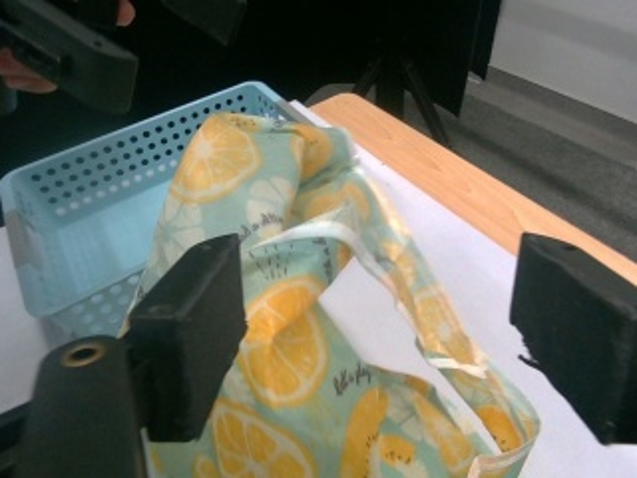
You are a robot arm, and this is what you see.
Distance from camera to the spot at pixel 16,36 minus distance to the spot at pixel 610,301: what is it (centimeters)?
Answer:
8.1 centimetres
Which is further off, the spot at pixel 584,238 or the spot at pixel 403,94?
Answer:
The spot at pixel 403,94
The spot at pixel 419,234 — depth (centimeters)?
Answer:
44.0 centimetres
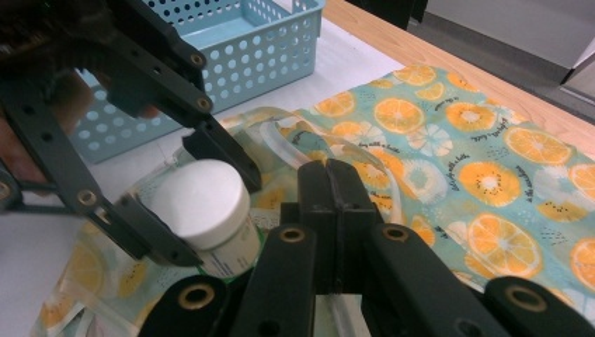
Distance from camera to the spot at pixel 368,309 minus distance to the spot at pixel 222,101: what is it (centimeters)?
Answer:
-25.5 centimetres
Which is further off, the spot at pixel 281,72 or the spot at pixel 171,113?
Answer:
The spot at pixel 281,72
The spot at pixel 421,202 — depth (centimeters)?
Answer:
25.2 centimetres
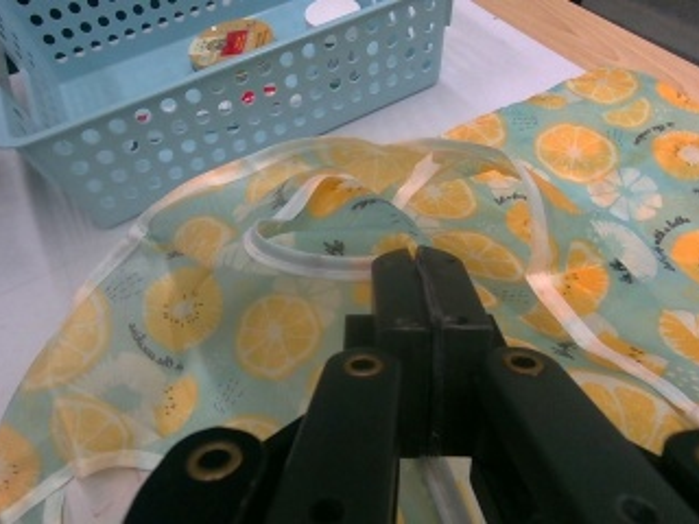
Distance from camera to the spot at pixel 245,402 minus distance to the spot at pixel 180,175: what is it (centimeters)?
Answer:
-8.2 centimetres
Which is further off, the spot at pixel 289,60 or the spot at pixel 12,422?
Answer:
The spot at pixel 289,60
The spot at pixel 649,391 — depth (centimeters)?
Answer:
20.4 centimetres
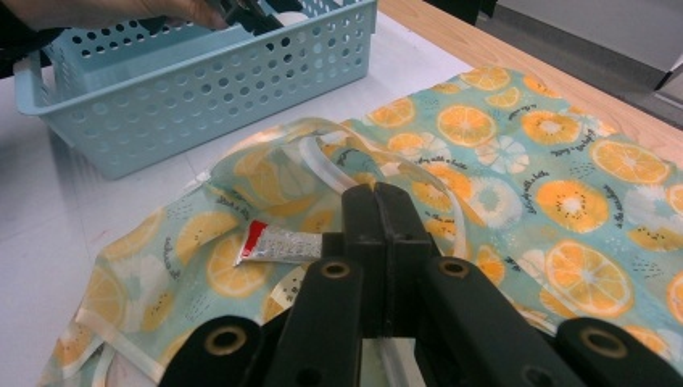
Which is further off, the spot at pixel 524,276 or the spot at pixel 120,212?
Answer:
The spot at pixel 120,212
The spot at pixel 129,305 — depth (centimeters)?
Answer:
21.3 centimetres
